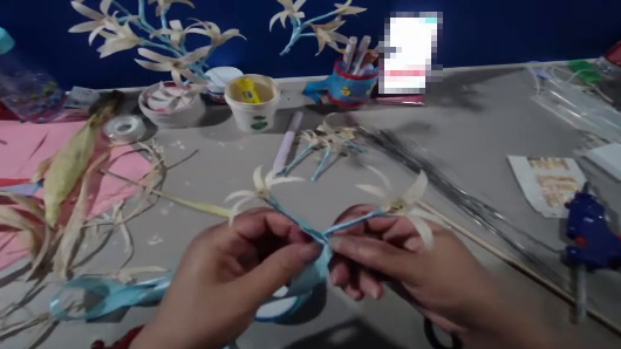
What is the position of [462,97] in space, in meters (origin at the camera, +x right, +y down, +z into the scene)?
(0.238, -0.165, 0.592)

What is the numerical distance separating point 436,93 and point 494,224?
0.263 meters

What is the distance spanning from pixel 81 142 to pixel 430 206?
0.459m

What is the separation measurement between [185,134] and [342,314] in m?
0.335

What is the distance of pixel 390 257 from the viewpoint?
25.4cm

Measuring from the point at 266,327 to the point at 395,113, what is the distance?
1.271ft

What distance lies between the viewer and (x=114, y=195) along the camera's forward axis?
17.92 inches

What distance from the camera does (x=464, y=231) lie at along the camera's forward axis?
479 millimetres

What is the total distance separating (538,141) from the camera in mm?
552

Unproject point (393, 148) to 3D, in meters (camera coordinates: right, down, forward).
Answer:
(0.112, -0.052, 0.528)

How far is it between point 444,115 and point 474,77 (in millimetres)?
132

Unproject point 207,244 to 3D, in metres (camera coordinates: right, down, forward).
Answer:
(-0.065, 0.055, 0.246)

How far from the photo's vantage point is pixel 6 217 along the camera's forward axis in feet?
1.345

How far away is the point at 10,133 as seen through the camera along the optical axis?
19.03 inches

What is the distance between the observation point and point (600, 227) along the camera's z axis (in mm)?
473

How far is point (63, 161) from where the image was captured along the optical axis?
0.439 m

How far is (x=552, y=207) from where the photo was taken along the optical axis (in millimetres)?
500
